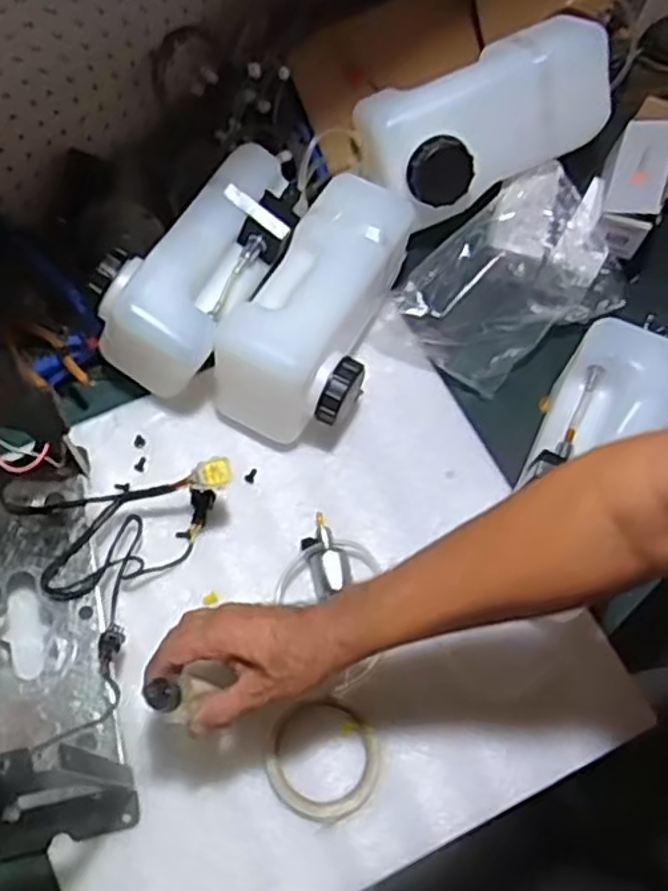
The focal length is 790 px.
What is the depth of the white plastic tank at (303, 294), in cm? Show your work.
Endpoints: (395, 192), (241, 428)
Physical span ≈ 28.7 cm
Span in the image = √((395 - 241)² + (428 - 192)²) = 282 px
Distance = focal length × physical span / span in the image = 790 × 28.7 / 282 = 80.4 cm
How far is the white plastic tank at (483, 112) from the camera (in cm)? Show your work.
Endpoints: (365, 176), (608, 70)
Physical span ≈ 28.9 cm
Span in the image = √((608 - 365)² + (176 - 70)²) = 265 px
Distance = focal length × physical span / span in the image = 790 × 28.9 / 265 = 86.2 cm
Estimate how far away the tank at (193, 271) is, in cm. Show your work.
Endpoints: (272, 153), (124, 375)
Physical span ≈ 26.8 cm
Span in the image = √((272 - 124)² + (375 - 153)²) = 267 px
Distance = focal length × physical span / span in the image = 790 × 26.8 / 267 = 79.3 cm
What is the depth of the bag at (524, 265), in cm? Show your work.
Endpoints: (408, 327), (599, 194)
Physical span ≈ 24.7 cm
Span in the image = √((599 - 408)² + (327 - 194)²) = 233 px
Distance = focal length × physical span / span in the image = 790 × 24.7 / 233 = 83.7 cm
